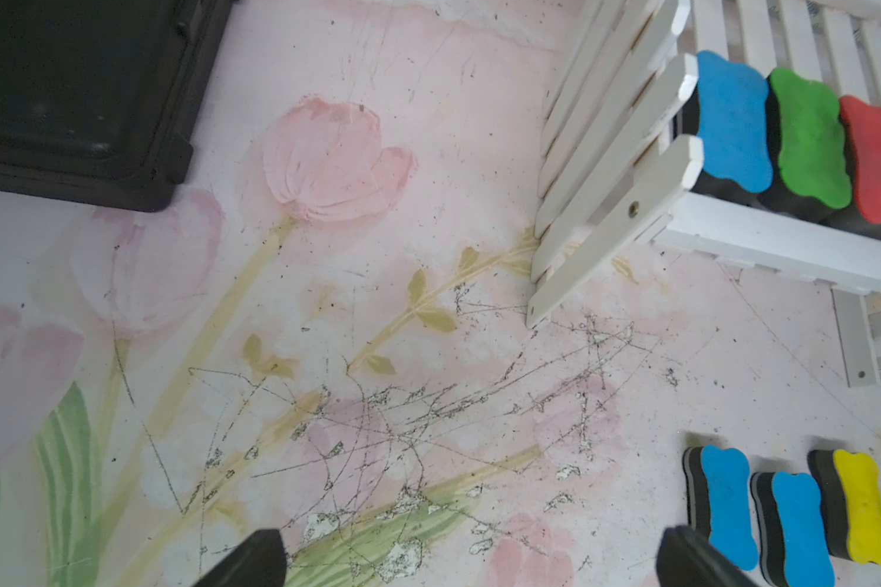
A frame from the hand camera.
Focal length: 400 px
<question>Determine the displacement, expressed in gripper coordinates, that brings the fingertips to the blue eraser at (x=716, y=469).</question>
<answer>16.8 cm right, 11.7 cm down, 13.9 cm forward.</answer>
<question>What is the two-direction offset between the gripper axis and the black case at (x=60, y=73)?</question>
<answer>22.3 cm left, 10.5 cm up.</answer>
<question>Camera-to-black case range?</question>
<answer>21.5 cm.</answer>
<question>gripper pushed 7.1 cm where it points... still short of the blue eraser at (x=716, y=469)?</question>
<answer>Yep.</answer>
